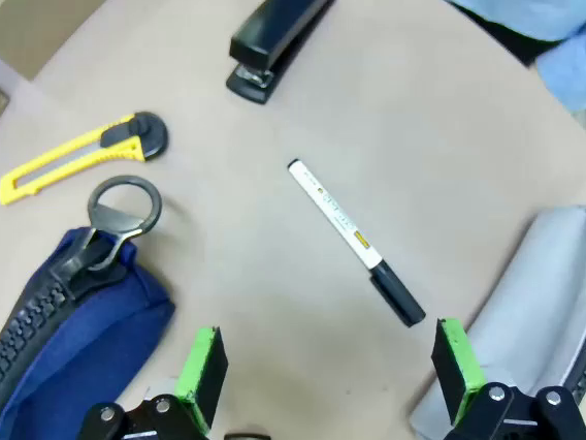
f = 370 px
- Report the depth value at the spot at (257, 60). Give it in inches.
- 9 inches.
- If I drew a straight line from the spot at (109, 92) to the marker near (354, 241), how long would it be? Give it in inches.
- 8 inches.
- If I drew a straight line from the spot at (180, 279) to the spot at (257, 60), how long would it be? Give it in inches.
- 6 inches.
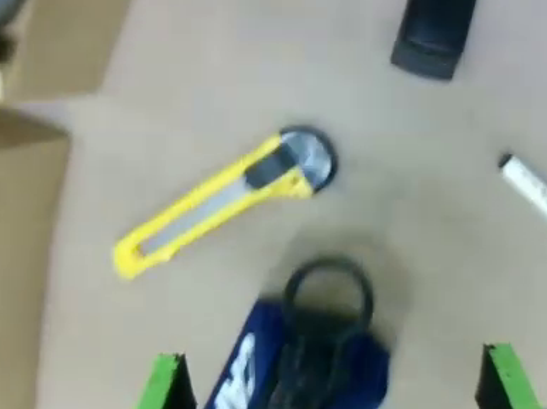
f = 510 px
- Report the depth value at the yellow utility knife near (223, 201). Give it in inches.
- 11 inches.
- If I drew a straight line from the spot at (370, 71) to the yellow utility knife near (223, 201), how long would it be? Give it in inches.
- 4 inches.
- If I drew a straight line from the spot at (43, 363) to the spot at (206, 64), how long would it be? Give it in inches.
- 10 inches.
